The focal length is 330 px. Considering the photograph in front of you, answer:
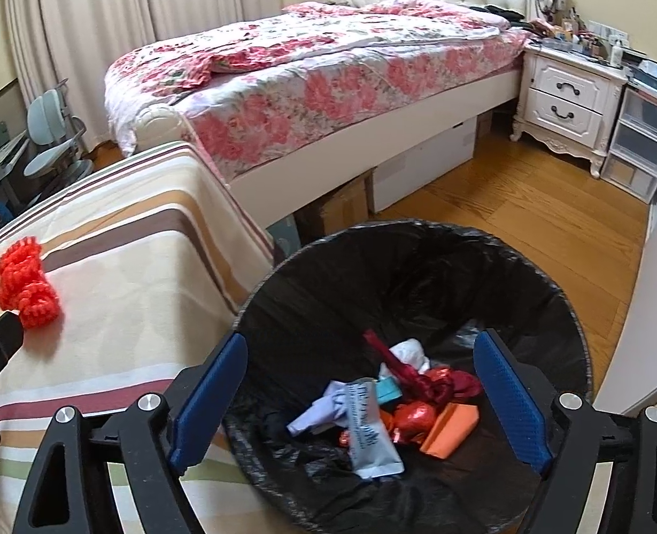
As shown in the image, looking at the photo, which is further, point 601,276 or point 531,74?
point 531,74

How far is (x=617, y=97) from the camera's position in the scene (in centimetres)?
87.1

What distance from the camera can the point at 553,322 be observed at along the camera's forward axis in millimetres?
217

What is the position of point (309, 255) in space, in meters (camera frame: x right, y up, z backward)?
(-0.016, 0.010, -0.289)

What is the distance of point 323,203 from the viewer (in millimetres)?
943

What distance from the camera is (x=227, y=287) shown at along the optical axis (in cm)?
34.0

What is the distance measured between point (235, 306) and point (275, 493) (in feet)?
0.74

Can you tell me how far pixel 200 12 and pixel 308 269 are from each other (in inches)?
116.50

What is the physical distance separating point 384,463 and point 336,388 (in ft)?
0.28

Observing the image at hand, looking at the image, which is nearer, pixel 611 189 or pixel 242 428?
pixel 242 428

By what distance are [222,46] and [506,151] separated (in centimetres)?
139.6

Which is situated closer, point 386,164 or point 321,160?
point 321,160

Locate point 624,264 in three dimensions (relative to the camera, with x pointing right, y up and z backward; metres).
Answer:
(1.055, -0.011, -0.830)

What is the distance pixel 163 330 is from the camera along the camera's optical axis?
16.8cm

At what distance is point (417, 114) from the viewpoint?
949 mm

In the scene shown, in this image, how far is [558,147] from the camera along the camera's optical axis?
127.1 cm

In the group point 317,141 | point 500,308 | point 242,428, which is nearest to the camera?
point 242,428

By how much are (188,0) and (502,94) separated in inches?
100.04

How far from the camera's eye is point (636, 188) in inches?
40.43

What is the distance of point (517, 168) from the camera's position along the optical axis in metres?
1.29

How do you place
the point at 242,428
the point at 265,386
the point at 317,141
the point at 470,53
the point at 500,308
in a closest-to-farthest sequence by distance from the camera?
the point at 242,428 → the point at 265,386 → the point at 500,308 → the point at 317,141 → the point at 470,53

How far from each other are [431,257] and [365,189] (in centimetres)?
79.4

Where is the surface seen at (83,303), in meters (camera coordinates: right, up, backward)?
(-0.173, -0.028, -0.184)
